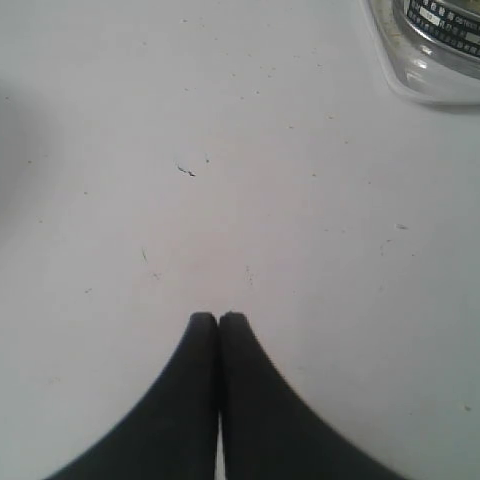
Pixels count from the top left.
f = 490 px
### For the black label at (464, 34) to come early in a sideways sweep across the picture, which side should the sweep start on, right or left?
Right

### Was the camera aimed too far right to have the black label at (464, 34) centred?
No

